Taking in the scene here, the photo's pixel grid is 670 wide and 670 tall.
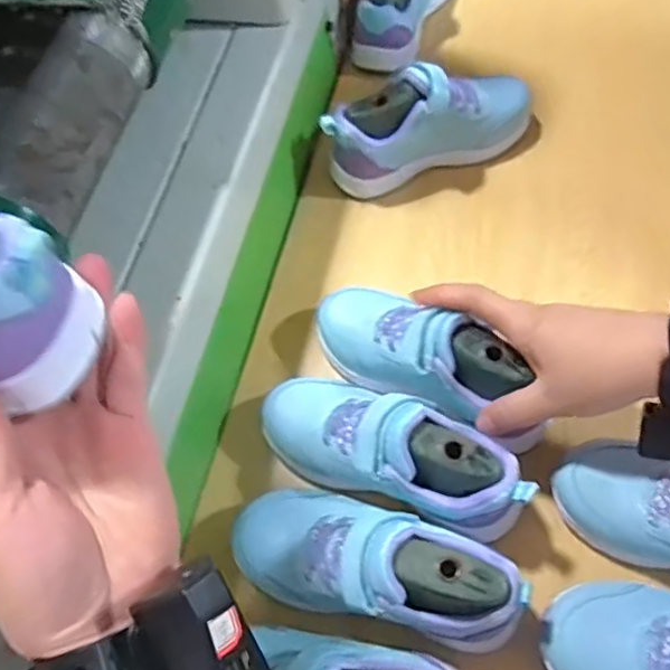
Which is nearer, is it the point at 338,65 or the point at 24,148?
the point at 24,148

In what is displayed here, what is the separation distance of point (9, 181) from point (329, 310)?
248 mm

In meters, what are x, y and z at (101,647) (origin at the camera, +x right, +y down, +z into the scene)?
(-0.087, 0.116, 0.250)

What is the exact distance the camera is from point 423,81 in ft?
1.819

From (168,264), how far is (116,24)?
0.483 feet

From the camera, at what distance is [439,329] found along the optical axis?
44.4cm

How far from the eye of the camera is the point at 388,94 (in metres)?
0.566

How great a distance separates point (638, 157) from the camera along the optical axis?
621 mm

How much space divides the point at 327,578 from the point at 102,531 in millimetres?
180

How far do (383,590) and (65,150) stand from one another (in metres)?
0.297

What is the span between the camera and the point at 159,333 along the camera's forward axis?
43.2 centimetres

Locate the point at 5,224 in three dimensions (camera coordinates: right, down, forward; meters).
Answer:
(-0.114, -0.038, 0.233)

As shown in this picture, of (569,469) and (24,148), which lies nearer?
(24,148)

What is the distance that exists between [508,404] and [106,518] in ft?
0.864

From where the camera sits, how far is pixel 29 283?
234 mm

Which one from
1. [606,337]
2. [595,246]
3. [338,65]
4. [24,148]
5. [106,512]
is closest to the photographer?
[106,512]

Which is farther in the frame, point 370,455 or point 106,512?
point 370,455

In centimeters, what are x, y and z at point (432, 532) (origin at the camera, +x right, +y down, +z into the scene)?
(5.8, 11.9, 40.6)

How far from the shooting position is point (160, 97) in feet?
1.792

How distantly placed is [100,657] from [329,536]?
19.0 cm

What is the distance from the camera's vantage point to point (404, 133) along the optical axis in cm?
58.1

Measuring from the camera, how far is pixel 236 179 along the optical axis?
48.2 centimetres

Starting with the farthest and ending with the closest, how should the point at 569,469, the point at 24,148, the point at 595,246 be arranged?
the point at 595,246 → the point at 569,469 → the point at 24,148
